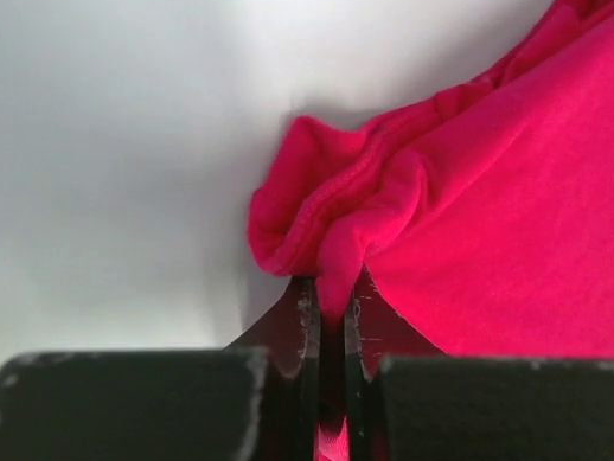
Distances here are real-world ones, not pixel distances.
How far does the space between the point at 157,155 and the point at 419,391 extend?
99 mm

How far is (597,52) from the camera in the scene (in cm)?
15.5

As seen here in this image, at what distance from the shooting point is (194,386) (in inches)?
1.34

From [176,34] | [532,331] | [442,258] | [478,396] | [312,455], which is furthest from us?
[532,331]

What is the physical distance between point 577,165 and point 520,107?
4.5 cm

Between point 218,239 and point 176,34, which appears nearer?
point 176,34

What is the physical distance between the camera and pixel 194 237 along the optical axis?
129 mm

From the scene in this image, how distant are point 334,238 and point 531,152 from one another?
85mm

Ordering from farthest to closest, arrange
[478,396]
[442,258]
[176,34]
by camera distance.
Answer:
[442,258], [176,34], [478,396]

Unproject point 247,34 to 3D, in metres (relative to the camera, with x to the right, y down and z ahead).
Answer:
(-0.015, -0.048, 0.112)

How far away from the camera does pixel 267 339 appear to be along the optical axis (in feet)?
0.279

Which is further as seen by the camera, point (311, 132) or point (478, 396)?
point (311, 132)

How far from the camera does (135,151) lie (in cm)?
11.3

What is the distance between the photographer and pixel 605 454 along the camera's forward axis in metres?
0.029

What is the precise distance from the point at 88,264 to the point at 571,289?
192 mm

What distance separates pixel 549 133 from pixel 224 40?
0.384ft

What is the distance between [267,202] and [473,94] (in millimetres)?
79

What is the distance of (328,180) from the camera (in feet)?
0.438

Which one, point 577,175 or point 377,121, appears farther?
point 577,175

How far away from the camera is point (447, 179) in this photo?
14.3cm

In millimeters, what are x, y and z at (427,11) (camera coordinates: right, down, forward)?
(35, -64, 131)

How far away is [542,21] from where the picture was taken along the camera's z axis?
15.6 cm

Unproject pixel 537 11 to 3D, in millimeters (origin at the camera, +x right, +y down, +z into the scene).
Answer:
(80, -76, 152)
